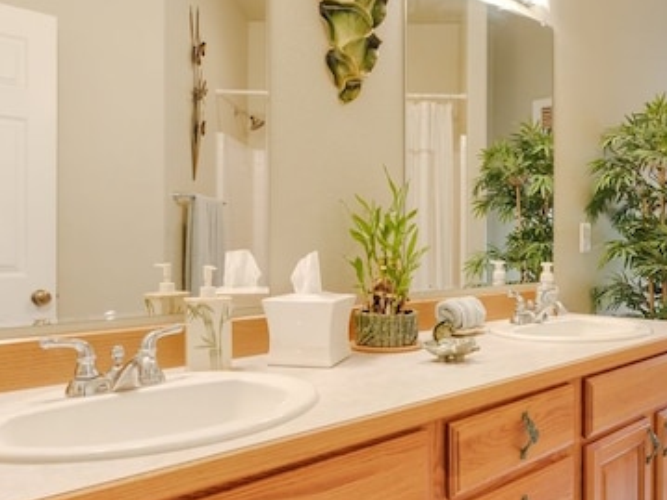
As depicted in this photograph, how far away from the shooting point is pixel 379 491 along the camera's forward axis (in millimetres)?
967

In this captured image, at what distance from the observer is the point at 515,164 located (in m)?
2.14

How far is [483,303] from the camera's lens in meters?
2.00

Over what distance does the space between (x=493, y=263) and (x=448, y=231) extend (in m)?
0.24

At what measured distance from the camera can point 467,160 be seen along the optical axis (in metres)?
1.98

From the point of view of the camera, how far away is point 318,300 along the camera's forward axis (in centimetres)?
133

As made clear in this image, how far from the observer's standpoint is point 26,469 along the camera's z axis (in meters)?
0.77

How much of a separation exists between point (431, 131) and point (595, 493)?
1085 mm

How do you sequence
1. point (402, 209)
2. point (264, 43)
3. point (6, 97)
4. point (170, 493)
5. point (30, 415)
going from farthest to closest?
point (402, 209), point (264, 43), point (6, 97), point (30, 415), point (170, 493)

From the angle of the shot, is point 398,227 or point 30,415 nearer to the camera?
point 30,415

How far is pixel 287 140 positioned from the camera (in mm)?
1569

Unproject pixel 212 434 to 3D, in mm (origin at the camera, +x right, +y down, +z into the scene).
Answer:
(-147, 231, 839)

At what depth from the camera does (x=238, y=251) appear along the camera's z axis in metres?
1.50

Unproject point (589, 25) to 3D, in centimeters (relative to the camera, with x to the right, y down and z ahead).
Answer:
(103, -90, 240)

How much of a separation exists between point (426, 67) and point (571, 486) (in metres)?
1.21

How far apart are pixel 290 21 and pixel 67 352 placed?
890 millimetres

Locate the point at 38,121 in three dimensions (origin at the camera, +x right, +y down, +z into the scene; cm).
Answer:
(-52, -23, 122)

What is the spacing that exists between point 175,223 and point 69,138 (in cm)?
26

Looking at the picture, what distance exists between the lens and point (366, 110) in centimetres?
173

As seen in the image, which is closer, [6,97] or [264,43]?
[6,97]

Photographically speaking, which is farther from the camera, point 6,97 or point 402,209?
point 402,209

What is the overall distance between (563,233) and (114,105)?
1666 millimetres

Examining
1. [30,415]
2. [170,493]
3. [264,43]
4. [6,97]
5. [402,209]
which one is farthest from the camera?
[402,209]
